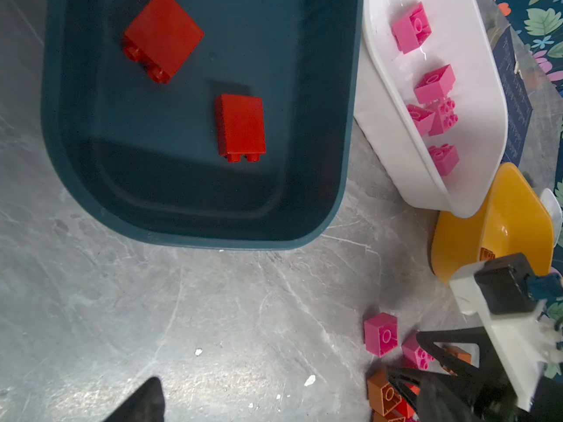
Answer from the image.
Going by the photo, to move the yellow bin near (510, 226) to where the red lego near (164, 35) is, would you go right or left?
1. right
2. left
2
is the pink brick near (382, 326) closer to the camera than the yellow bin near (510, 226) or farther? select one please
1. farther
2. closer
2
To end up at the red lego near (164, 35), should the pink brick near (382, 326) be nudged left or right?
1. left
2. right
1
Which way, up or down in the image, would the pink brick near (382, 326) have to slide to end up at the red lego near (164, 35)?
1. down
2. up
2
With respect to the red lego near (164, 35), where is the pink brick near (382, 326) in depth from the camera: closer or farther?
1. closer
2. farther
2
